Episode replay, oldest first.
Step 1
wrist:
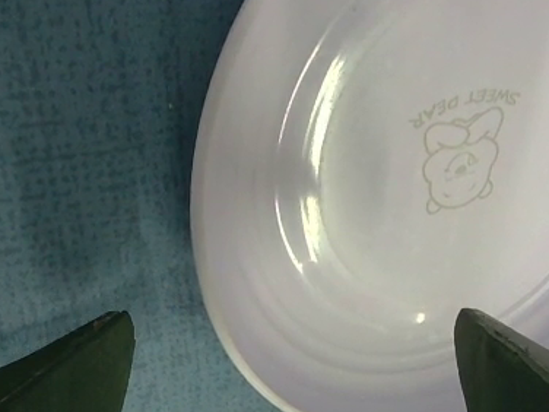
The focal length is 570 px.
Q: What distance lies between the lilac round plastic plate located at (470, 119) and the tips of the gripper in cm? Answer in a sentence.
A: The lilac round plastic plate located at (470, 119) is located 9.1 cm from the end effector's fingertips.
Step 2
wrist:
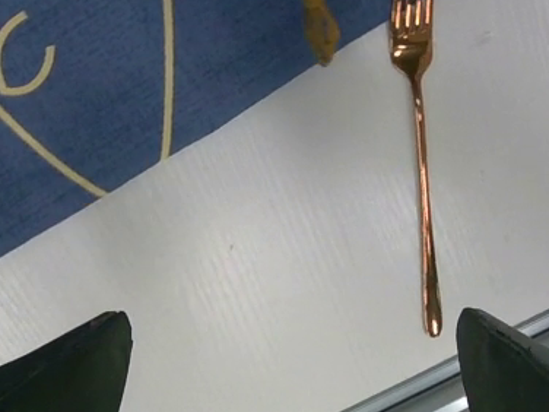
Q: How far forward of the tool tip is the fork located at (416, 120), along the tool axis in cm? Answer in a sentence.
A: The remaining forward travel before the fingers are even with the fork located at (416, 120) is 17.9 cm.
